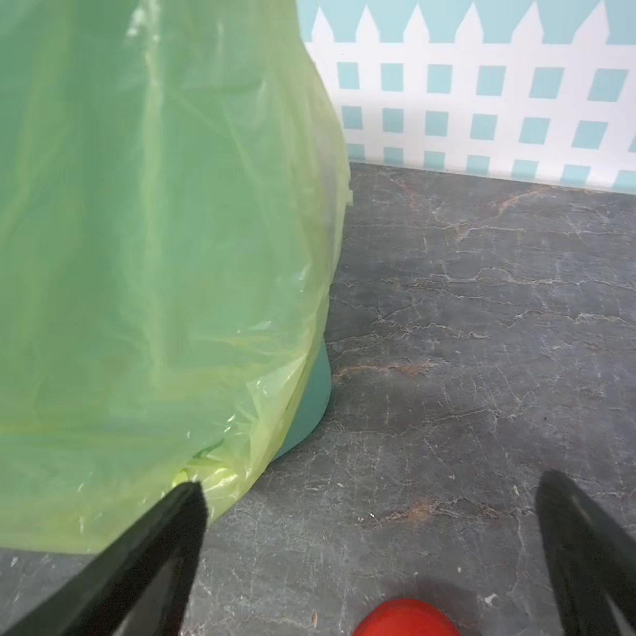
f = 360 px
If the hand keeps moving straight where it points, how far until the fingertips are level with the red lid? 3.3 cm
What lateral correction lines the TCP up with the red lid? 2.0 cm right
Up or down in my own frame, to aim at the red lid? down
